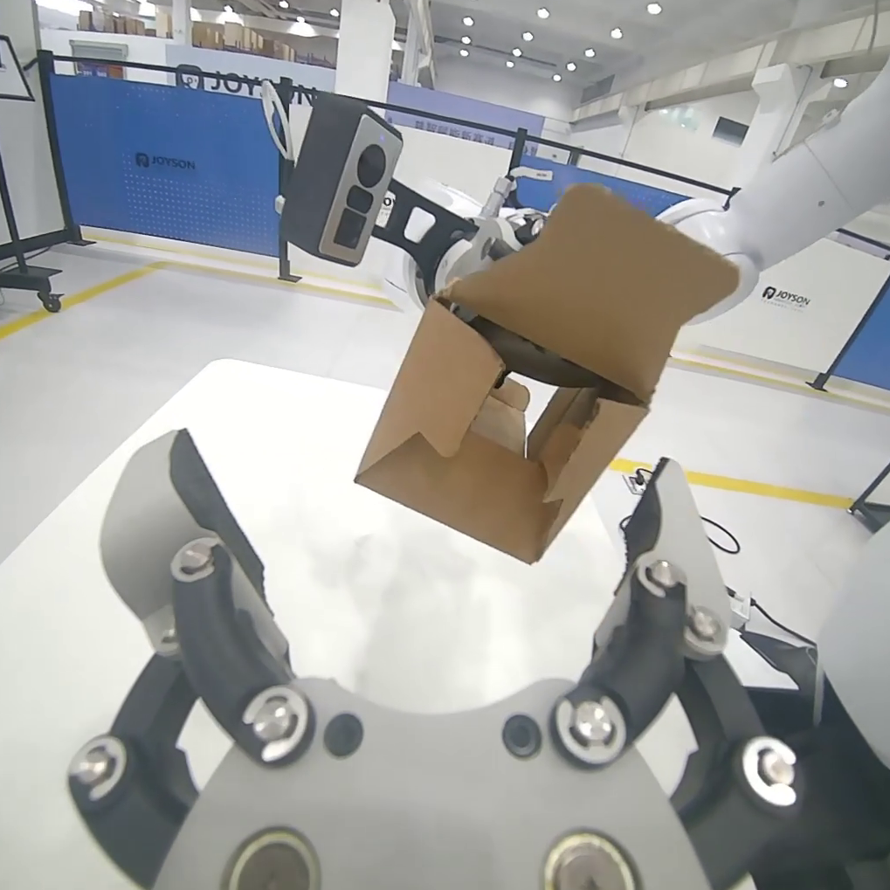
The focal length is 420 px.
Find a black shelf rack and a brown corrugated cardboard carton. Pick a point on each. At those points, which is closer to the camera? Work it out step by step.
Black shelf rack: at (872, 515), depth ≈ 179.1 cm
Brown corrugated cardboard carton: at (605, 288), depth ≈ 9.5 cm
Comparison: 9.5 < 179.1
Closer to the camera: brown corrugated cardboard carton
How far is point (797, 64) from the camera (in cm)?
339.8
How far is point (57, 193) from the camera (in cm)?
268.0
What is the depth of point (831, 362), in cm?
321.5
